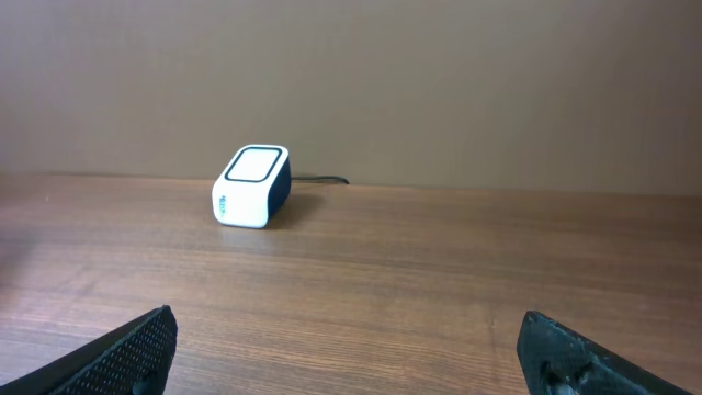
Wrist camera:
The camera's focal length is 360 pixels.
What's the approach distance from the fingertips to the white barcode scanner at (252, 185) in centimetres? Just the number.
38.7
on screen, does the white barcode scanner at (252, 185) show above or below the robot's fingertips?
above
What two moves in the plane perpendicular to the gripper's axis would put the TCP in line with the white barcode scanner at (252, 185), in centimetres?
13.6 to the left, 12.3 down
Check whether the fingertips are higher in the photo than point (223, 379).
yes
